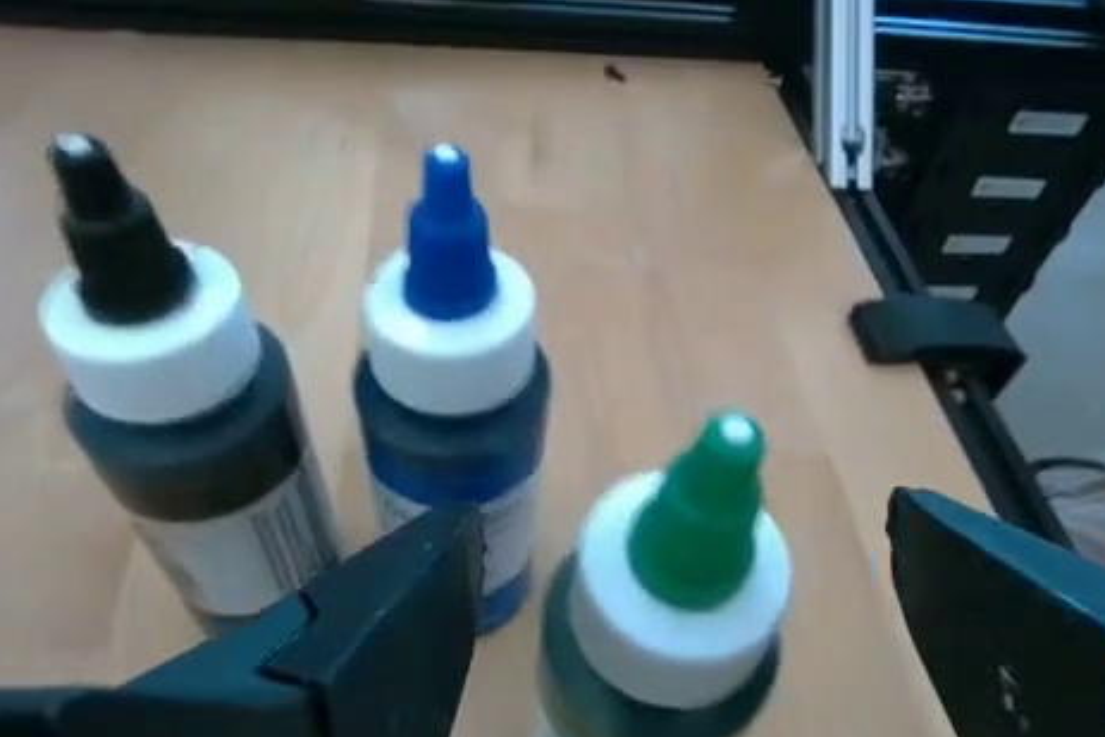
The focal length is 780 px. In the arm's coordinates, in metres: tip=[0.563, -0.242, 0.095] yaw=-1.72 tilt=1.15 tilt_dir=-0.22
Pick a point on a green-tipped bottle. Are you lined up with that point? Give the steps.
Green-tipped bottle: at (676, 585)
Going straight down, the gripper lands at: (604, 733)
Offset right in the picture: about -0.004 m
Offset up in the picture: about -0.019 m (measured in the arm's xy plane; from this camera angle, the point appears above the landing spot)
Picture right, in the arm's axes = (cos(yaw), sin(yaw)) = (cos(-1.72), sin(-1.72)) = (-0.149, -0.989)
Picture up, in the arm's axes = (-sin(yaw), cos(yaw)) = (0.989, -0.149)
Move = offset right * picture right + offset up * picture up = -0.004 * (-0.149, -0.989) + (-0.019) * (0.989, -0.149) = (-0.018, 0.007) m
New position = tip + move = (0.563, -0.242) + (-0.018, 0.007) = (0.545, -0.235) m
Length of the move = sqrt((-0.018)^2 + 0.007^2) = 0.019 m
Lined up (within 0.02 m)? 0.019 < 0.02, so yes
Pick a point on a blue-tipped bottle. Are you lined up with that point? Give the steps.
Blue-tipped bottle: at (454, 347)
Going straight down, the gripper lands at: (604, 733)
Offset right in the picture: about -0.034 m
Offset up in the picture: about 0.019 m
Picture right, in the arm's axes = (cos(yaw), sin(yaw)) = (cos(-1.72), sin(-1.72)) = (-0.149, -0.989)
Picture up, in the arm's axes = (-sin(yaw), cos(yaw)) = (0.989, -0.149)
Move = offset right * picture right + offset up * picture up = -0.034 * (-0.149, -0.989) + 0.019 * (0.989, -0.149) = (0.024, 0.031) m
New position = tip + move = (0.563, -0.242) + (0.024, 0.031) = (0.587, -0.211) m
Length of the move = sqrt(0.024^2 + 0.031^2) = 0.039 m
Lined up (within 0.02 m)? 0.039 >= 0.02, so no
